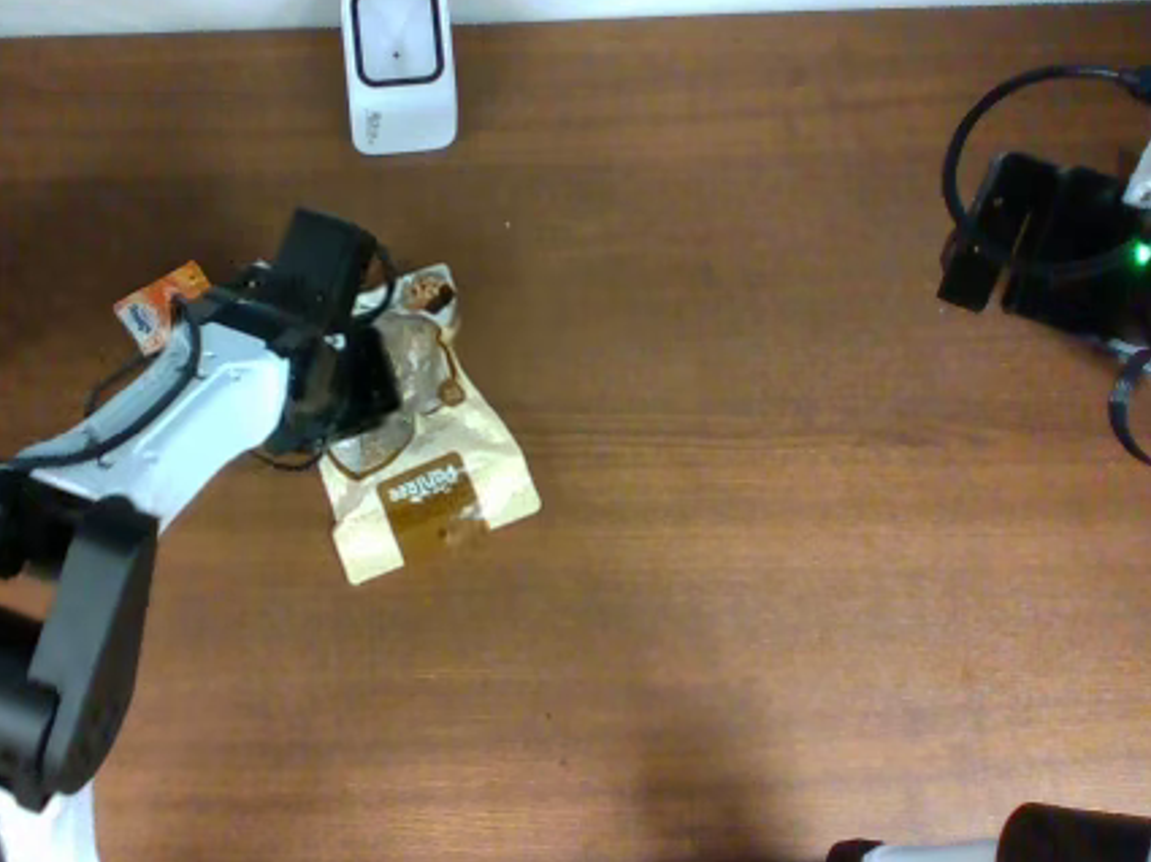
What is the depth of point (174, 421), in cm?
57.1
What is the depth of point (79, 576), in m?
0.484
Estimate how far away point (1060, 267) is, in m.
0.513
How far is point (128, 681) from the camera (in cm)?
52.8
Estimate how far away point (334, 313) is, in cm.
76.0
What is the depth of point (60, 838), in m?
0.590
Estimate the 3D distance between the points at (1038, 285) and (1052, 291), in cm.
0.6
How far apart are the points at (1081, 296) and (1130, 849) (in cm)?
21.7
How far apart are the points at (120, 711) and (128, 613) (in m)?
0.061
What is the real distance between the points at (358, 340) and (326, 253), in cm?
12.6
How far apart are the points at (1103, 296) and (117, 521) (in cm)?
40.8
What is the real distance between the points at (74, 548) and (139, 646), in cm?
6.5
